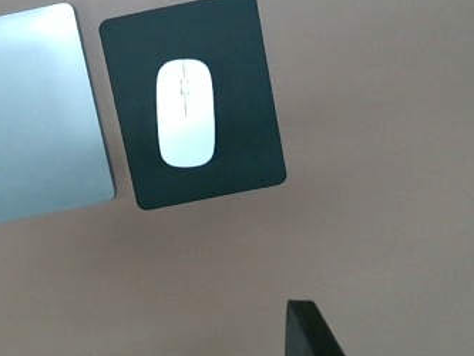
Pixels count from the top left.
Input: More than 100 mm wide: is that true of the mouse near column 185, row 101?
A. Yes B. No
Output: B
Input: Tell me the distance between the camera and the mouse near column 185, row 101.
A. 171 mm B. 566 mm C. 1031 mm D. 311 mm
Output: B
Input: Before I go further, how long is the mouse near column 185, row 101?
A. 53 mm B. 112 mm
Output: B
